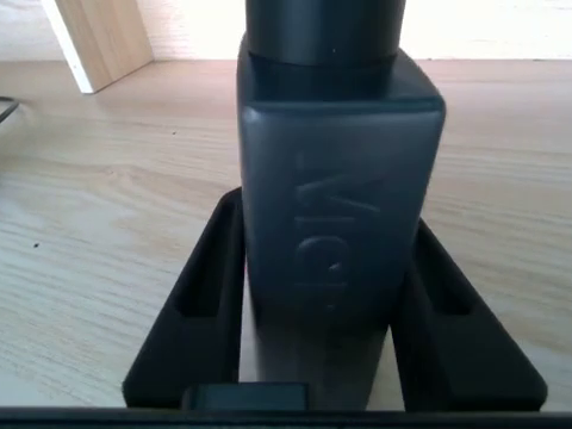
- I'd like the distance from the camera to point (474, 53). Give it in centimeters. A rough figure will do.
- Somewhere near 35 centimeters.
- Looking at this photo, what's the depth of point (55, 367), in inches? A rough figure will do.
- Its depth is about 6 inches.
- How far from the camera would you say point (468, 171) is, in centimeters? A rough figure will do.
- 22 centimeters from the camera.
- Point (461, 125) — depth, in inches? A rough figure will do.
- I'd estimate 10 inches.
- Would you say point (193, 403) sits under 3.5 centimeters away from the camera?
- Nope.
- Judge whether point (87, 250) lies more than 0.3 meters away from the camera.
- Nope.
